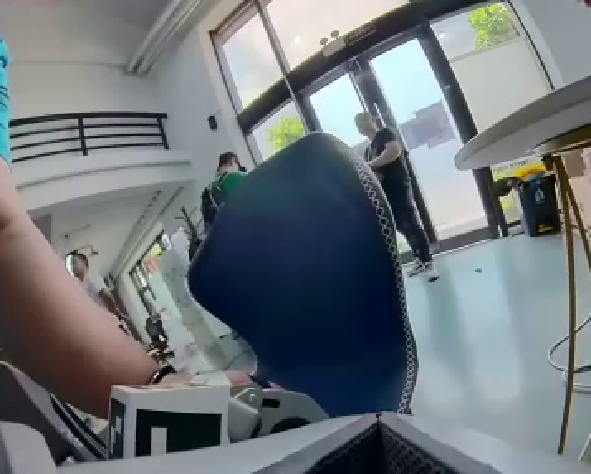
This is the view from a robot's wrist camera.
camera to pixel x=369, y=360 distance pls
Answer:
Approximately 349 millimetres.
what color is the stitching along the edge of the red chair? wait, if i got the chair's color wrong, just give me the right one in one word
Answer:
blue
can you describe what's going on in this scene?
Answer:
it's a tilted view of a bright indoor space with white walls, a shiny pale floor and big glass doors. a chair fills the middle of the view, with someone's bare arm reaching in from the left. a few people are in the background, and part of a round table is on the right.
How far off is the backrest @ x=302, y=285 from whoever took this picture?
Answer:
Approximately 399 millimetres.
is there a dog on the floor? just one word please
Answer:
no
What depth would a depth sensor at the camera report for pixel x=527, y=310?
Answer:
Approximately 748 millimetres.
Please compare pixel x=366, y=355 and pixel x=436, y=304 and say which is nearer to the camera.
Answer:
Pixel x=366, y=355.
